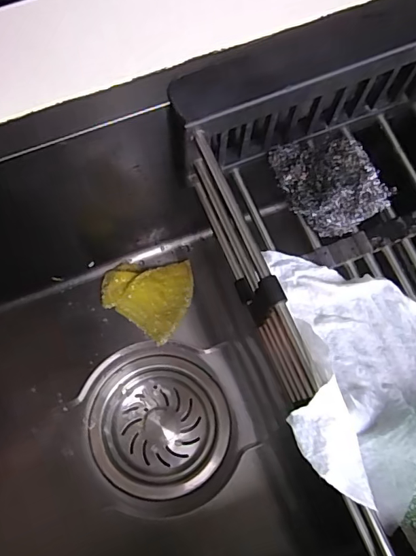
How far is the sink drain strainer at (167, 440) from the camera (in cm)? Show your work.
Endpoints: (157, 346), (157, 517)
Real size: about 17.8 cm
Size in the image = 517 - 346 = 171 px
Focal length: about 450 px
Distance from the camera = focal length * real size / size in the image = 450 * 17.8 / 171 = 46.8 cm
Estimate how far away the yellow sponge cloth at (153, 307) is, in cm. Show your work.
Endpoints: (100, 298), (192, 298)
Real size: about 9.4 cm
Size in the image = 192 - 100 = 92 px
Distance from the camera = focal length * real size / size in the image = 450 * 9.4 / 92 = 46.0 cm
